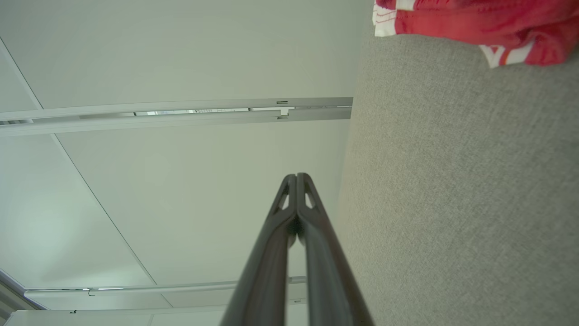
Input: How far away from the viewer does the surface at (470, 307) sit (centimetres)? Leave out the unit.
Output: 15.2
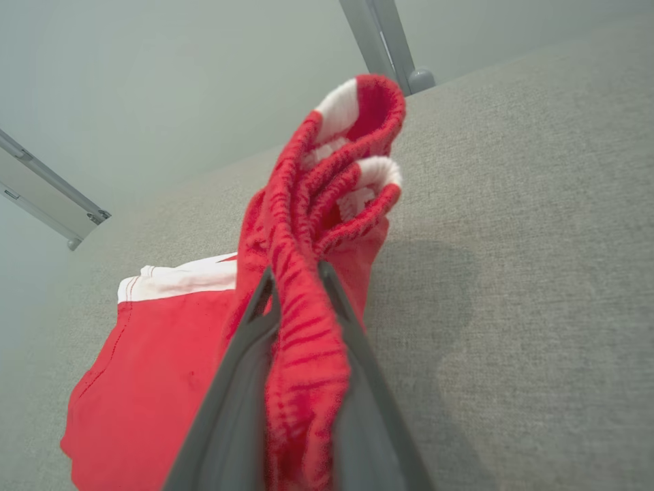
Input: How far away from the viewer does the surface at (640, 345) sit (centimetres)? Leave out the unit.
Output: 13.1
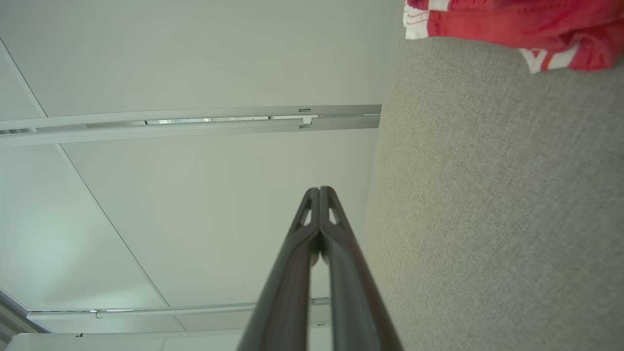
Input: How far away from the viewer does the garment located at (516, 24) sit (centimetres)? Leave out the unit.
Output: 10.2
